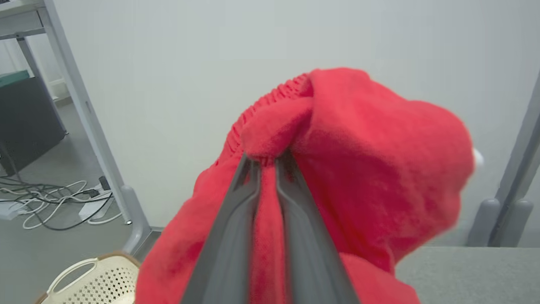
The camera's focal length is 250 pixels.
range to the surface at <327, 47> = 45.1 cm.
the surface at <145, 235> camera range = 81.4 cm.
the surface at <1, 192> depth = 118.0 cm.
